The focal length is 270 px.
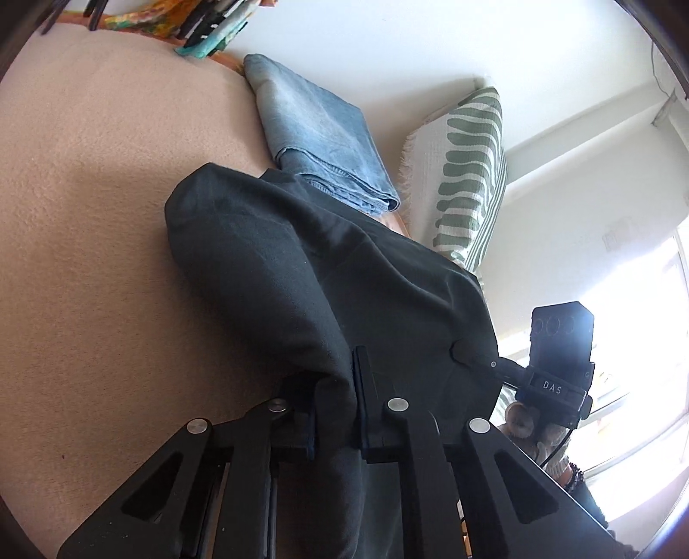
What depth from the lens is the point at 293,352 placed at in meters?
0.090

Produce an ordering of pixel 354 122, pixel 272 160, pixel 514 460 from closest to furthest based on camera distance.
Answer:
pixel 514 460 → pixel 272 160 → pixel 354 122

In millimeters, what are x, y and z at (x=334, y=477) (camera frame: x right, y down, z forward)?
(-3, 67, 73)

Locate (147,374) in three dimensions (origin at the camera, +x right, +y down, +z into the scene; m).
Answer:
(-0.081, 0.038, 0.084)

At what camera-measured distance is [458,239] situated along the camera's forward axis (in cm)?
56.2

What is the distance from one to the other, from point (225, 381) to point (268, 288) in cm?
5.9

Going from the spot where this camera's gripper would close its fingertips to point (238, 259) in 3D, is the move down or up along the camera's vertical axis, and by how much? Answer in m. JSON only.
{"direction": "up", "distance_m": 0.044}

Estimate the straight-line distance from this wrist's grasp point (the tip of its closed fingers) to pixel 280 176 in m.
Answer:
0.120

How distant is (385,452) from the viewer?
0.064 metres

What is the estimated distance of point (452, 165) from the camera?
21.70 inches

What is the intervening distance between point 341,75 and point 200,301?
0.495 metres

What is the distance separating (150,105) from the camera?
11.6 centimetres

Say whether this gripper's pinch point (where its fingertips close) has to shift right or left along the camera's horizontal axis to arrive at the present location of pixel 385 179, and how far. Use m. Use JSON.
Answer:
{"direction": "right", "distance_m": 0.067}

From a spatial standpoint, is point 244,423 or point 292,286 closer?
point 244,423

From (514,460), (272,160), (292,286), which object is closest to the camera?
(514,460)

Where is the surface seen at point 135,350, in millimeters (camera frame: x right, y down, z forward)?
(-87, 28, 84)

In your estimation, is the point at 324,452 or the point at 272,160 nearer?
the point at 324,452

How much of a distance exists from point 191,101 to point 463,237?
0.573 metres

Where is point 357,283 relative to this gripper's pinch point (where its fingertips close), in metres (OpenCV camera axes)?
(0.010, -0.035, 0.033)

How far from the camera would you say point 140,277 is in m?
0.095

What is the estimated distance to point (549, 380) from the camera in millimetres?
155

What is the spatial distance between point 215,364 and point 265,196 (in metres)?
0.090

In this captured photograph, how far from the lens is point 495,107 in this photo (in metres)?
0.481

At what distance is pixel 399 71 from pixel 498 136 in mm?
322

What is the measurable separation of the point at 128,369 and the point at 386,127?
70.4 centimetres

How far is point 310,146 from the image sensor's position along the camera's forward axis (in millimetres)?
227

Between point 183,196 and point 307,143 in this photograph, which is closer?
point 183,196
